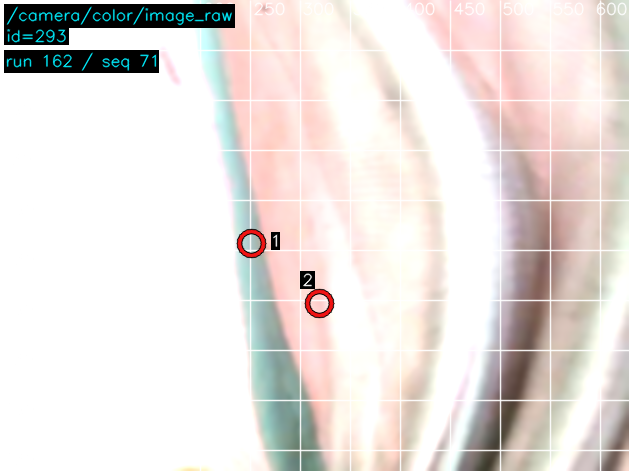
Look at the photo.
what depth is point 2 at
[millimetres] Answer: 96
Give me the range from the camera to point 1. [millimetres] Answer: 111
